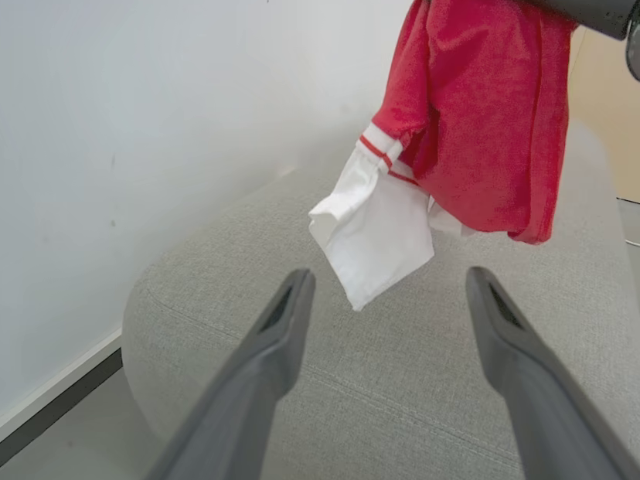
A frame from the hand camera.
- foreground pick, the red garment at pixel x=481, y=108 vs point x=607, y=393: The red garment at pixel x=481, y=108.
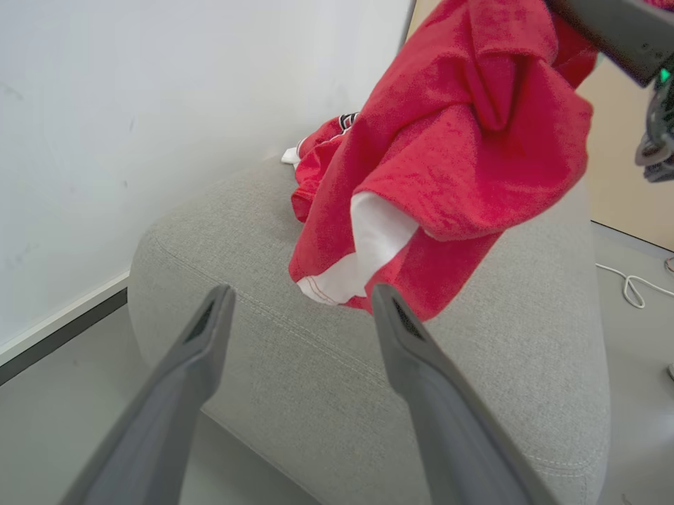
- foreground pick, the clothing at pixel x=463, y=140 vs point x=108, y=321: The clothing at pixel x=463, y=140.
